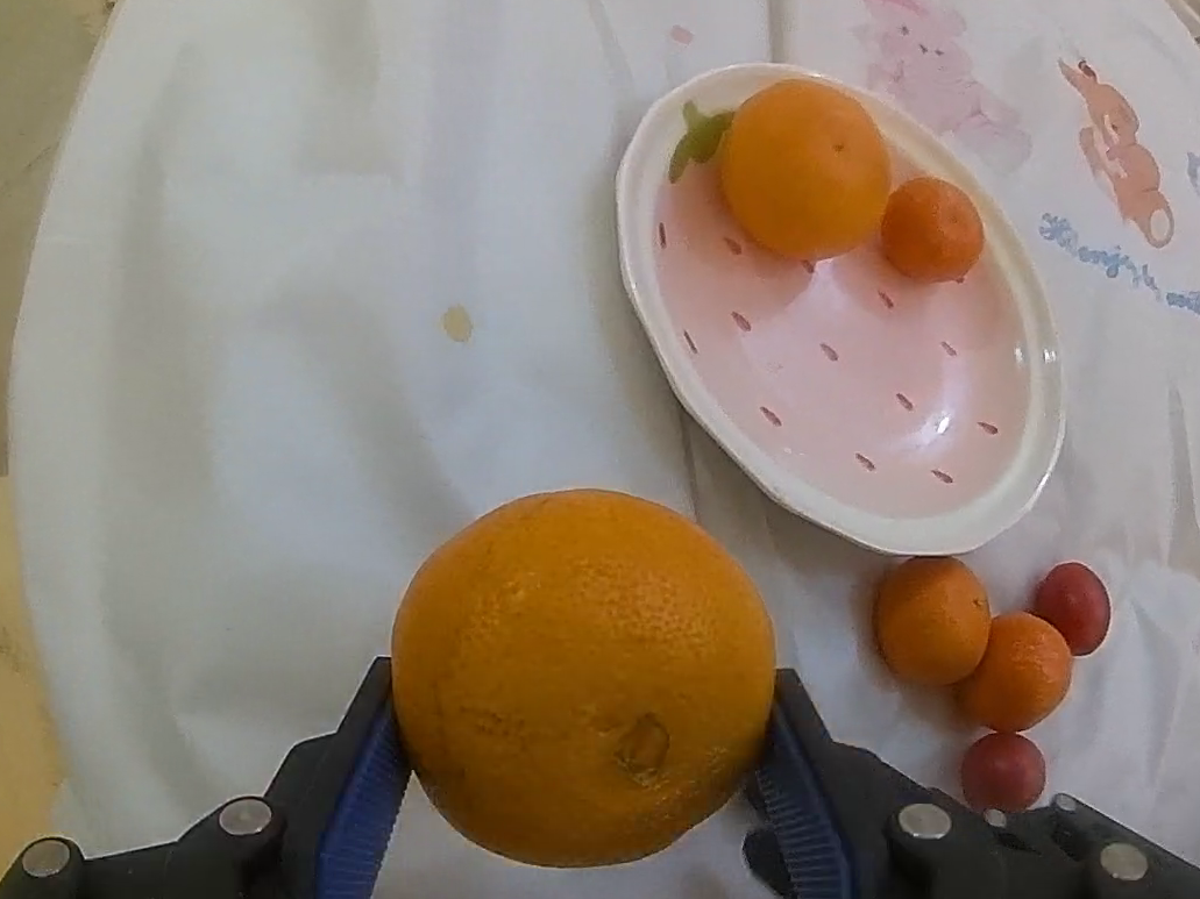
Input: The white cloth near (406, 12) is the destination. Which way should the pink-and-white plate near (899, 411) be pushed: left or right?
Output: Left.
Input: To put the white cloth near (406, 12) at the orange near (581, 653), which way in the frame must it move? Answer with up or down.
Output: Down.
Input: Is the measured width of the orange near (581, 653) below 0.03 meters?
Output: No.
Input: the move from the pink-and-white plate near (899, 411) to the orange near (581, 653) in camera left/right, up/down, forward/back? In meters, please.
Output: 0.12 meters left, 0.05 meters down, 0.16 meters back.
